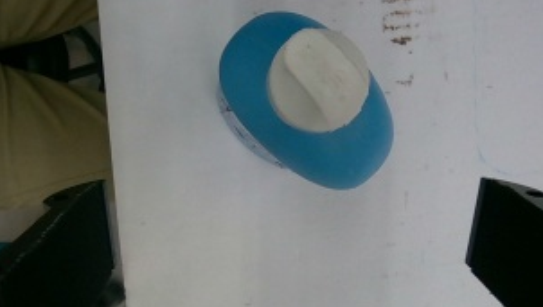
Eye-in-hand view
A string stretched from the blue bottle at [308, 97] to the point at [493, 282] would measure 6.8 centimetres.
The distance between the lens and the point at [493, 282] is 9.4 centimetres.
The blue bottle at [308, 97] lies at roughly 12.0 centimetres from the camera.
Of the point at [504, 304] and the point at [533, 27], the one with the larger depth is the point at [533, 27].
Checking the point at [364, 65] against the point at [344, 13], the farther from the camera turns out to be the point at [344, 13].
